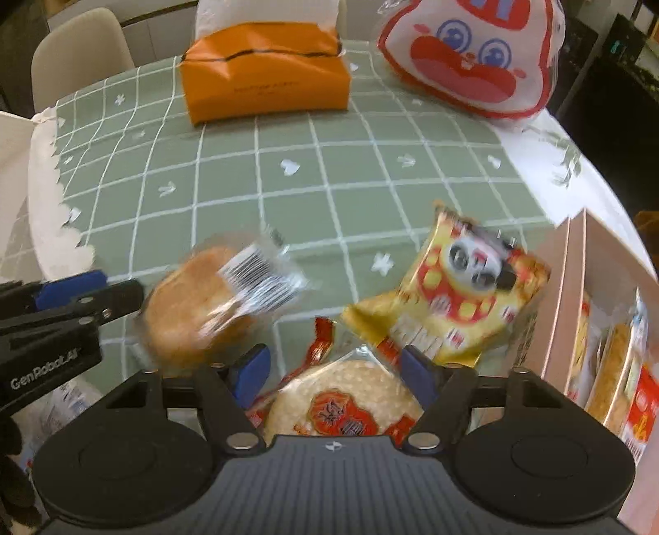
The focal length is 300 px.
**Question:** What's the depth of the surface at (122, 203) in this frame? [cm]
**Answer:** 20.4 centimeters

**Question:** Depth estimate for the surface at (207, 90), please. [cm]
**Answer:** 21.7 centimeters

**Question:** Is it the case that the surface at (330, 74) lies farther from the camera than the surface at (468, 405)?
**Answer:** yep

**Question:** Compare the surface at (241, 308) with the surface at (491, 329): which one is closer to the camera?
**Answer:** the surface at (241, 308)

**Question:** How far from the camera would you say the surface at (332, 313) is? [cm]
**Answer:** 17.9 centimeters

